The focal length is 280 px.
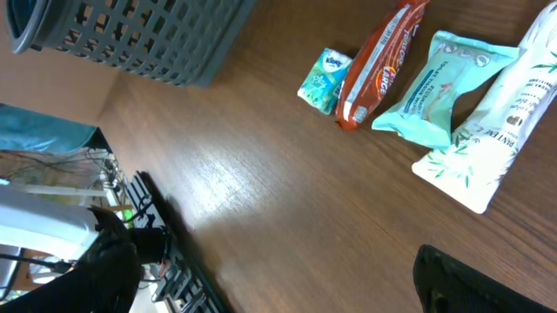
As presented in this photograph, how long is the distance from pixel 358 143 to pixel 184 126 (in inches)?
14.89

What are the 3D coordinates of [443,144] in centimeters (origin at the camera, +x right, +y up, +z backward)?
(16.3, 1.0, -27.3)

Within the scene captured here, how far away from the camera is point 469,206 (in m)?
0.274

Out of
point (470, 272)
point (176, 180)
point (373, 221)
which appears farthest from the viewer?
point (176, 180)

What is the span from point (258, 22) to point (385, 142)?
32.9 centimetres

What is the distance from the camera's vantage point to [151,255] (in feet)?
1.613

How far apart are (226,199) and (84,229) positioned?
0.206 meters

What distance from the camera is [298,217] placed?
39.3 cm

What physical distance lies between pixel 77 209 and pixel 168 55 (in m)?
0.282

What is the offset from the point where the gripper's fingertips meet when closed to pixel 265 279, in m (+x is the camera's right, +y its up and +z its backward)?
(-0.016, -0.145, -0.313)

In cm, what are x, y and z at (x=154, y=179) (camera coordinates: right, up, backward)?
(-26.8, -5.3, -62.1)

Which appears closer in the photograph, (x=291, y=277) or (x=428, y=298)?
(x=428, y=298)

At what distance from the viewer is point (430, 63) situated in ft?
0.955

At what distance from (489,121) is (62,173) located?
9.860 feet

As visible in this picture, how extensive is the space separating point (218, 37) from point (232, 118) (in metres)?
0.163

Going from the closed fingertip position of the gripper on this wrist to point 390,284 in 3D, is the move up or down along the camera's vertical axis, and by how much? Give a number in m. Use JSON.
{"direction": "down", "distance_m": 0.109}

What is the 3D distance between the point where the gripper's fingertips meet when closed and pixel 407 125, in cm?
24.9

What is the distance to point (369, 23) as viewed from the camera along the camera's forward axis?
1.256 ft

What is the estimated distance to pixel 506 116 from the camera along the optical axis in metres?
0.241

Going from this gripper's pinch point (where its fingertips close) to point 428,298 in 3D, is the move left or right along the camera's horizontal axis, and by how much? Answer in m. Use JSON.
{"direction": "right", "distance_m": 0.047}

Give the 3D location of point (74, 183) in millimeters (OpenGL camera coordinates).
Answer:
(-1780, -243, -2470)

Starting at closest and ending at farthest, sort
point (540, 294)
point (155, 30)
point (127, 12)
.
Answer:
point (540, 294) → point (127, 12) → point (155, 30)

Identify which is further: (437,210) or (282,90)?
(282,90)

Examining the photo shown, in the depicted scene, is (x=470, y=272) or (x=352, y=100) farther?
(x=352, y=100)

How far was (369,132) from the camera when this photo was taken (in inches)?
14.00

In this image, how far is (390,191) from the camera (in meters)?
0.329

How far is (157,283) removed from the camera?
0.525 m
